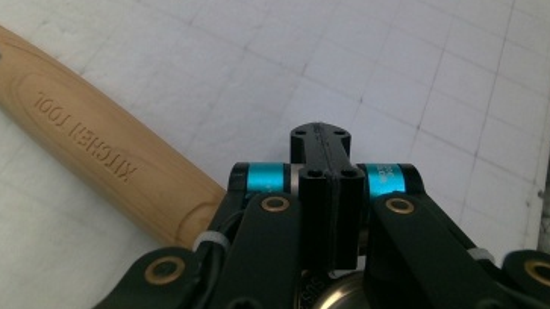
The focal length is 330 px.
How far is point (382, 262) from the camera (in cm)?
6.3
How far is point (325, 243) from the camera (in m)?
0.08
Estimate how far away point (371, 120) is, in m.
0.12
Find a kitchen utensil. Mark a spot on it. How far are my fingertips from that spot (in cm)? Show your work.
Where the fingertips would meet: pixel (313, 158), depth ≈ 11.4 cm
Kitchen utensil: pixel (93, 152), depth ≈ 9.5 cm
Ahead = object depth - fingertip depth = 9.5 - 11.4 = -1.9 cm
Right of the fingertips ≈ -6.5 cm
Down from the fingertips ≈ -0.3 cm
Total distance = sqrt(ahead^2 + right^2 + down^2) = sqrt((-1.9)^2 + (-6.5)^2 + (-0.3)^2) = 6.8 cm
